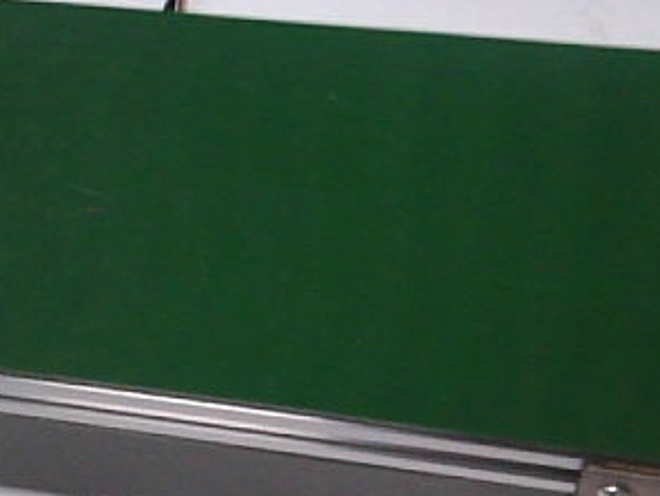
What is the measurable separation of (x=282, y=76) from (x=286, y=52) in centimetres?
1.2

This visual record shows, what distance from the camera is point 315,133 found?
0.343 m

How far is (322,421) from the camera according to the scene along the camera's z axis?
0.281 m

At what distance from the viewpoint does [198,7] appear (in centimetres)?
49.7

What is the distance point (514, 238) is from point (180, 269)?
3.79 inches

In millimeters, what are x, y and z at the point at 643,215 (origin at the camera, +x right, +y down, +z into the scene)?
(89, -9, 315)

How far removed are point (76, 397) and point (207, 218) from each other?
0.066 meters

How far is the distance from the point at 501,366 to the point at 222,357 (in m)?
0.075

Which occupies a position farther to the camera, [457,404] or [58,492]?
[58,492]

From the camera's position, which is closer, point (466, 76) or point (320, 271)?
point (320, 271)

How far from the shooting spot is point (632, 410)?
0.903 feet

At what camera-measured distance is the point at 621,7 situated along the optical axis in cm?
48.0

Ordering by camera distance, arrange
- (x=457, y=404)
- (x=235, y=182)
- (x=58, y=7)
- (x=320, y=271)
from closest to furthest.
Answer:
1. (x=457, y=404)
2. (x=320, y=271)
3. (x=235, y=182)
4. (x=58, y=7)

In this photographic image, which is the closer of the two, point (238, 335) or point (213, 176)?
point (238, 335)

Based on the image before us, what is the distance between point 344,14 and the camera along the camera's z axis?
1.604 feet

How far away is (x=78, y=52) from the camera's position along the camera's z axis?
373mm

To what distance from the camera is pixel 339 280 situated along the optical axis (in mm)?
307

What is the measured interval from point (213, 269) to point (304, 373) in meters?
0.045

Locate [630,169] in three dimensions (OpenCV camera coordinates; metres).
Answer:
(0.089, -0.023, 0.326)

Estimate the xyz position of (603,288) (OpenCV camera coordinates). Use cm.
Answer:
(7.5, 1.1, 30.0)

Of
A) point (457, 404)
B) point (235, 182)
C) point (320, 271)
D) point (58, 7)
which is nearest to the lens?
point (457, 404)

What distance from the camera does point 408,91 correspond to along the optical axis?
13.84 inches
